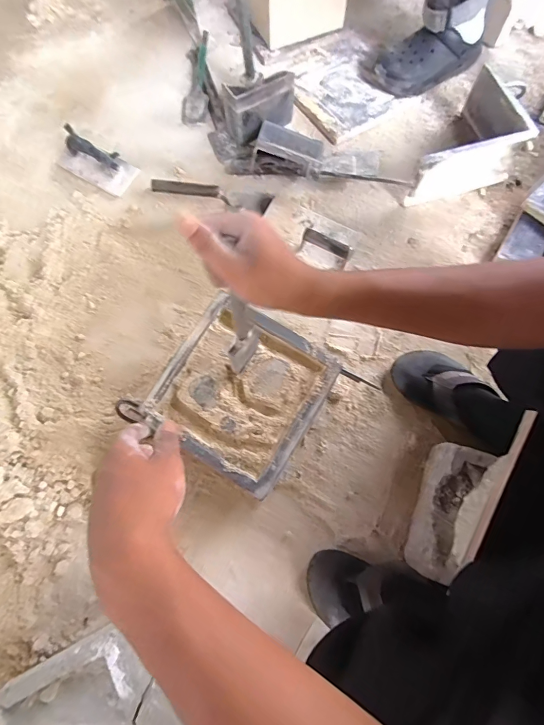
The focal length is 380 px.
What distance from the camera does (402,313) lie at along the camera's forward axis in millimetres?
345

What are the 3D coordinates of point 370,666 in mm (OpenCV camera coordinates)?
(94, 291, 365)

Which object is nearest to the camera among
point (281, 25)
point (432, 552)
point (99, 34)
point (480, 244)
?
point (432, 552)

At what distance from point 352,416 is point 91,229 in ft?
2.194

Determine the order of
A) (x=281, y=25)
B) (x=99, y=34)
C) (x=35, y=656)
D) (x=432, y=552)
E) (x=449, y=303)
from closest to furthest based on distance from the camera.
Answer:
(x=449, y=303) → (x=432, y=552) → (x=35, y=656) → (x=281, y=25) → (x=99, y=34)

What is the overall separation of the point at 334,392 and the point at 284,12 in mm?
863

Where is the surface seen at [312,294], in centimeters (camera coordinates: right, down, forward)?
(3.5, -5.9, 33.1)

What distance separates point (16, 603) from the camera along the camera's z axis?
606 millimetres

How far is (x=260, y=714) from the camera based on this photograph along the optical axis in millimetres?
191

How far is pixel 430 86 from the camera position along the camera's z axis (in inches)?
34.75

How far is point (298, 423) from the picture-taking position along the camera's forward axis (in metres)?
0.581

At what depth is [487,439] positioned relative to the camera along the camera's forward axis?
62.6cm

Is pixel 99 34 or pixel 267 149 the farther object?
pixel 99 34

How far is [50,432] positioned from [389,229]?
757 mm

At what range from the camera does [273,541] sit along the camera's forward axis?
64.9cm

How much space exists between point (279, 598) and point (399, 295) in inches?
21.20

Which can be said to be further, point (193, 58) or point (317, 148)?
point (193, 58)

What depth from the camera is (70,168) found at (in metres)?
0.857

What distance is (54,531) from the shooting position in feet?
2.144

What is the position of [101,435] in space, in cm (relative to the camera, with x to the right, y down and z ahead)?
(-30.3, 12.9, 67.6)

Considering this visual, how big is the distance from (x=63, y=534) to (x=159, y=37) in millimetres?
1165

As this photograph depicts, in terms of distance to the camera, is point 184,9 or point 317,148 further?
point 184,9

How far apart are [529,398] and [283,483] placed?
0.411 m
